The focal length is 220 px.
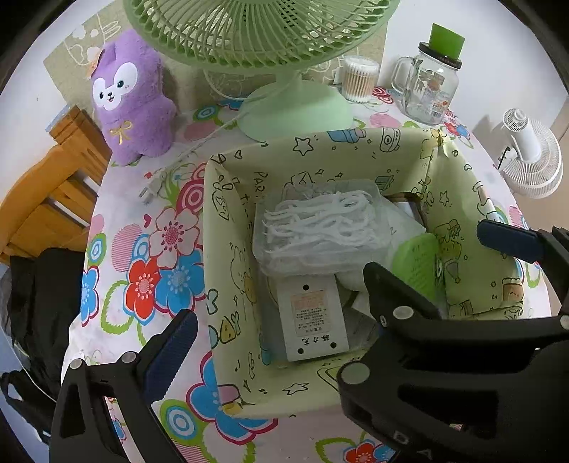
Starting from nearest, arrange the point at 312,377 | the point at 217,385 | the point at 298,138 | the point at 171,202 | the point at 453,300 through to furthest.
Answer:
the point at 217,385 → the point at 312,377 → the point at 298,138 → the point at 453,300 → the point at 171,202

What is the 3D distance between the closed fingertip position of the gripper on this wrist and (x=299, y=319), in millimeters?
23

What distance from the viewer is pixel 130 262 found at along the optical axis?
0.213m

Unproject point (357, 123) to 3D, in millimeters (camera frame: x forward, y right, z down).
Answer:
(273, 106, -186)

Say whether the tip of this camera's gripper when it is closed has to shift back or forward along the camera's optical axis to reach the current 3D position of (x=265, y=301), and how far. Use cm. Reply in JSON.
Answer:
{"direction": "forward", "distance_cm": 4.6}

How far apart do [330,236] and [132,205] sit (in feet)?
0.882

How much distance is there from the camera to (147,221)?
0.761 ft

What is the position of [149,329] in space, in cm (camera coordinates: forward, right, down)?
(18.4, -14.3, 8.4)

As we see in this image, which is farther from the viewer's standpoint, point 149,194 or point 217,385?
point 149,194

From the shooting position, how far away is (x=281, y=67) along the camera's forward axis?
153 millimetres

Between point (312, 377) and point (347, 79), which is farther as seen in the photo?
point (347, 79)

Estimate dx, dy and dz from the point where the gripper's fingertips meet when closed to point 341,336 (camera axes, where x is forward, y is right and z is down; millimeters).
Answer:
(9, 39, 26)

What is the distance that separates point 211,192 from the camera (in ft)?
0.391

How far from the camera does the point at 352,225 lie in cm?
13.8

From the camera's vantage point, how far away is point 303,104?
25.8 cm

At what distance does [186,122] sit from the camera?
0.994 ft

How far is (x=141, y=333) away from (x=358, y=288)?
0.218 metres

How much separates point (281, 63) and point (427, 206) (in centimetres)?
19.4

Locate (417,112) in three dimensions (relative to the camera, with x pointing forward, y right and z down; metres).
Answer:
(0.261, 0.216, -0.226)

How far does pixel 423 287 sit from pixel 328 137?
0.129m

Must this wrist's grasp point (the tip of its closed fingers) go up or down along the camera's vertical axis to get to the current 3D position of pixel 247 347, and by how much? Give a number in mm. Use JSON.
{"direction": "down", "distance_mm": 19}

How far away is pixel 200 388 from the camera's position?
0.532 feet

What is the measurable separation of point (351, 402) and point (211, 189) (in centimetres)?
12.3

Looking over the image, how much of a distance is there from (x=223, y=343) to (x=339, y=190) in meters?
0.136

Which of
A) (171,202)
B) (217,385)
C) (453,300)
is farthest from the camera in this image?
(171,202)

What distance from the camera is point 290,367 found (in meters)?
0.137

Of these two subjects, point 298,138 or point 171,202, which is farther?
point 171,202
